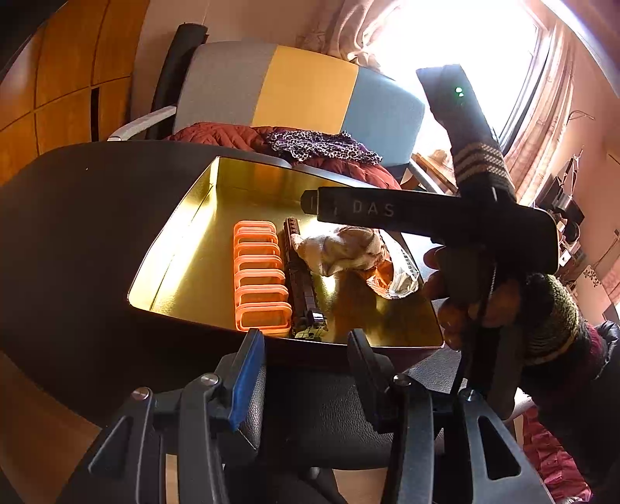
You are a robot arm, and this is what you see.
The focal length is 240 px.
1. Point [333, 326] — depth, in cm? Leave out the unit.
23.6
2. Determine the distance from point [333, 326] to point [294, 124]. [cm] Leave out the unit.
93.6
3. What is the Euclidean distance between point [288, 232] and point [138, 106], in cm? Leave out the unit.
152.4
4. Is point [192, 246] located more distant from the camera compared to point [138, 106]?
No
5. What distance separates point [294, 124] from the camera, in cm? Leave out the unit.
87.6
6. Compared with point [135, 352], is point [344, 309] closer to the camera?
No
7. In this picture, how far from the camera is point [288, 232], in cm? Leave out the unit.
27.7
